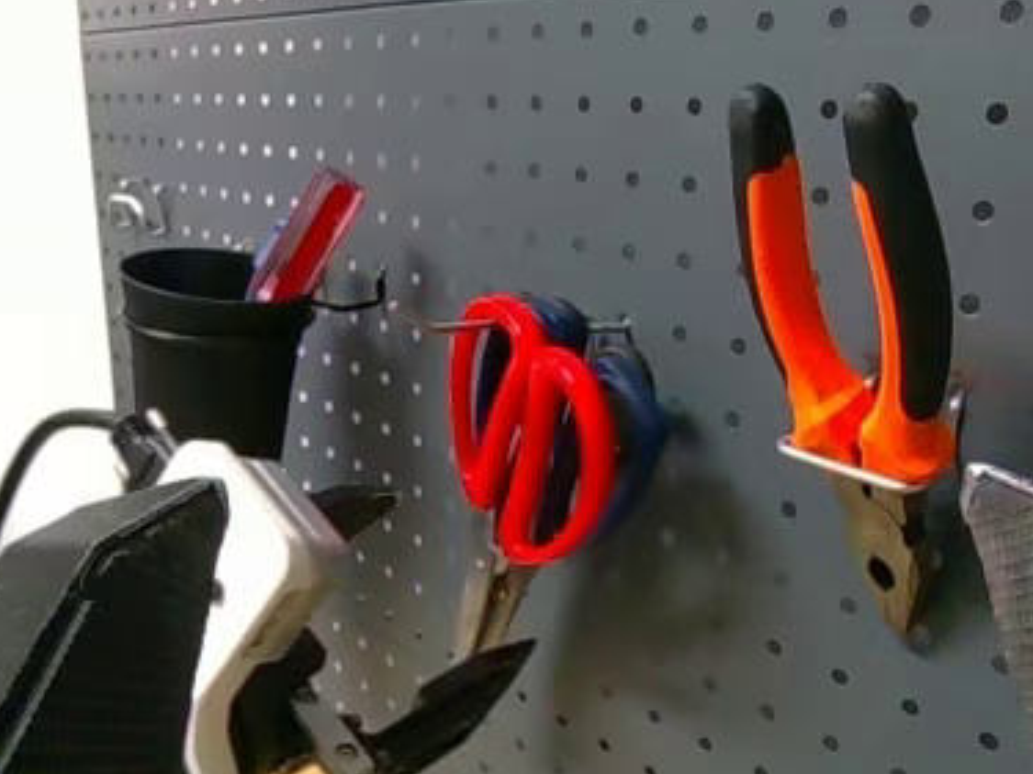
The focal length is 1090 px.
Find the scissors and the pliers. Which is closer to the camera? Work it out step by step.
Scissors: at (560, 425), depth: about 34.6 cm
Pliers: at (885, 433), depth: about 25.3 cm
Depths: 25.3 < 34.6
Closer to the camera: pliers
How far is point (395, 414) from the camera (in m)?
0.51
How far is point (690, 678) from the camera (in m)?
0.39
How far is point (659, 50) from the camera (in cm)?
34.3
